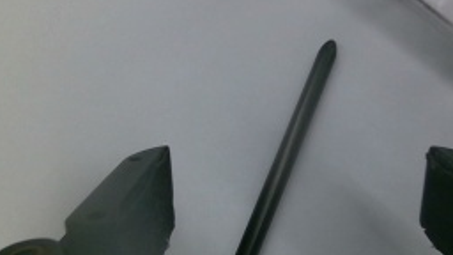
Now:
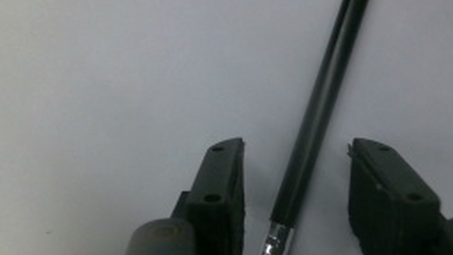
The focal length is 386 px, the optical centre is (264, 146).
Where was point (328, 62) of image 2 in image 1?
[277, 161]
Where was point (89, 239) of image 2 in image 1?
out of view
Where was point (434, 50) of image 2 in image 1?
[361, 156]
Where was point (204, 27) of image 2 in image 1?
[181, 127]
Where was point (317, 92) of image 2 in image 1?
[266, 185]
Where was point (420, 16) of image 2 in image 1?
[351, 130]
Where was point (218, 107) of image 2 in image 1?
[186, 191]
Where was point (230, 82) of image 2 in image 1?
[198, 172]
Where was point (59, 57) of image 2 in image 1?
[60, 142]
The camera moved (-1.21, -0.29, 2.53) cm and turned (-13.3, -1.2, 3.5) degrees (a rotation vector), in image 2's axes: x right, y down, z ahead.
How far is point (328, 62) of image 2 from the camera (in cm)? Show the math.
In image 1: (277, 161)
Lens distortion: small
Without the rotation = (277, 161) rotated by (13.3, 1.2, -3.5) degrees = (284, 69)
Disparity in x = 284 − 328 = -44 px
Pixels from centre = 284 − 264 = 20 px
Depth = (focal length × move right − pixels from centre × move ahead) / disparity = (386 × (-1.21) − 20 × 2.53) / (-44) = (-467.06 − 50.6) / (-44) = -517.66 / (-44) = 11.8 cm
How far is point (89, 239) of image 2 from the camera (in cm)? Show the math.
In image 1: out of view, so can't triangulate
Depth ≈ 12.1 cm
